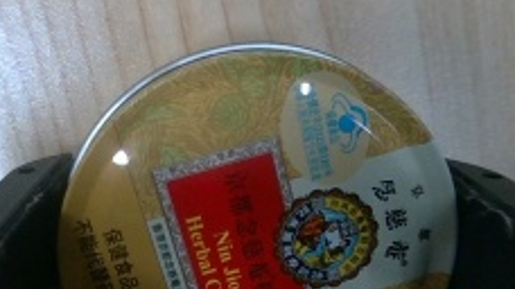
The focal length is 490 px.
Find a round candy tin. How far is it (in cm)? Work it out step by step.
Location: (258, 226)
Endpoints: (59, 234), (455, 234)
Apparent size = 455 − 59 = 396 px
Physical size ≈ 6.2 cm
Depth = focal length × physical size ÷ apparent size = 490 × 6.2 ÷ 396 = 7.7 cm
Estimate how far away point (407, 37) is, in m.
0.10
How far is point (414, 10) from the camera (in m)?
0.10
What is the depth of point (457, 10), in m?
0.10
